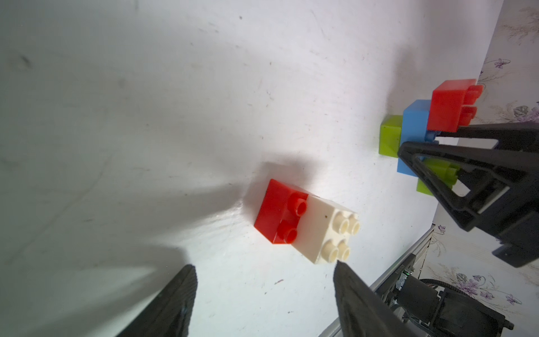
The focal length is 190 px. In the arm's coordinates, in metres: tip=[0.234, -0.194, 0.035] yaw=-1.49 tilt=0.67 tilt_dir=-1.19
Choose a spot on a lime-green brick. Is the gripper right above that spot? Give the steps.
Lime-green brick: at (392, 125)
Where the gripper would land: (240, 242)
Offset right in the picture ≈ 0.165 m
Offset up in the picture ≈ 0.059 m
Picture right, in the arm's axes = (cos(yaw), sin(yaw)) = (cos(-1.49), sin(-1.49)) = (0.081, -0.997)
Picture up, in the arm's axes = (-sin(yaw), cos(yaw)) = (0.997, 0.081)
Move = offset right × picture right + offset up × picture up = 0.165 × (0.081, -0.997) + 0.059 × (0.997, 0.081) = (0.072, -0.160) m
New position = tip + move = (0.234, -0.194) + (0.072, -0.160) = (0.306, -0.354) m
Distance to move = √(0.072² + (-0.160)²) = 0.175 m
Lined up (within 0.02 m)? 0.175 ≥ 0.02, so no
